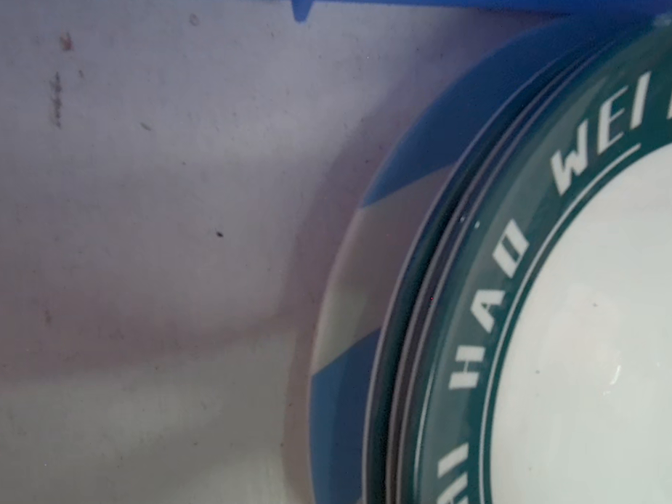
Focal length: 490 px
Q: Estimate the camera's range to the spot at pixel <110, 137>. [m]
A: 0.114 m
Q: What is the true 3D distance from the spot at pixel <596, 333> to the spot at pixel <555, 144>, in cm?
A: 5.0 cm
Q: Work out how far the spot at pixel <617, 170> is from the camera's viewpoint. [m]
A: 0.105 m
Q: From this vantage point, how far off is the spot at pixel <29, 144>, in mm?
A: 111 mm
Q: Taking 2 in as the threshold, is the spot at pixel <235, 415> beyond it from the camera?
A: yes
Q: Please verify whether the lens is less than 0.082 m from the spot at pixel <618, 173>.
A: no
